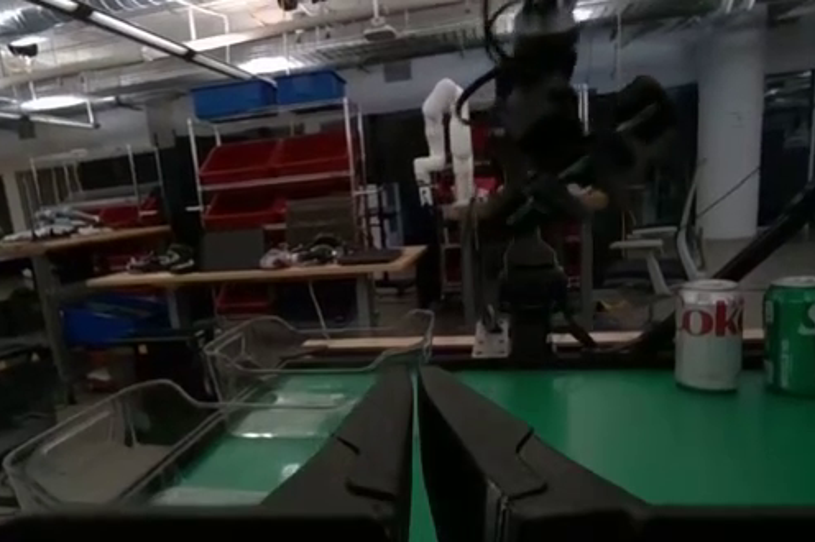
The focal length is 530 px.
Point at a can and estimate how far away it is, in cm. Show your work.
Position in the image: (709, 342)
Opposite edges: (707, 389), (711, 279)
Apparent size = √((711 - 707)² + (389 - 279)²) = 110 px
Real size ≈ 12.6 cm
Depth = focal length × real size / apparent size = 530 × 12.6 / 110 = 60.7 cm
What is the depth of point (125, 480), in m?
0.497
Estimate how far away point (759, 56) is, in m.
3.696
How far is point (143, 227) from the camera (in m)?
3.773
